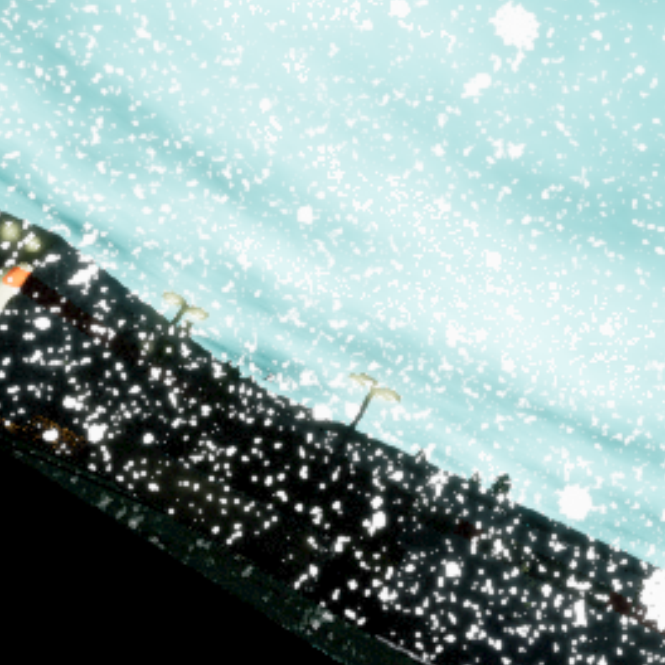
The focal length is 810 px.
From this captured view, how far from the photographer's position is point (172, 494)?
46600 millimetres

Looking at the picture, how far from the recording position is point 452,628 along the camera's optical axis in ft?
175

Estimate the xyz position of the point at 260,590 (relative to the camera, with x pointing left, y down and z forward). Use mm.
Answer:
(355, 1528, 5324)

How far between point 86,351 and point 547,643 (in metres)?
33.2

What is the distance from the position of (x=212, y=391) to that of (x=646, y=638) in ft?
113

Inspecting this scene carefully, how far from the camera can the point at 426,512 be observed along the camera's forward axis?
57.0 m

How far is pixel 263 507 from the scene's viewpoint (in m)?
44.4

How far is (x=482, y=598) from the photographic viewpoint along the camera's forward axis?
175 ft

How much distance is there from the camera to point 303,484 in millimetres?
48944

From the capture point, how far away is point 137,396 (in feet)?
190

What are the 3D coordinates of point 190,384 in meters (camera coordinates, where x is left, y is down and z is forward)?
(9.27, 3.30, 61.97)

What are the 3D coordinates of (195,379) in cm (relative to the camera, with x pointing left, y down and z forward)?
(898, 296, 6221)

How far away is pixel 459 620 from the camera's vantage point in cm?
5335

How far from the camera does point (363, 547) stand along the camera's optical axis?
152 feet
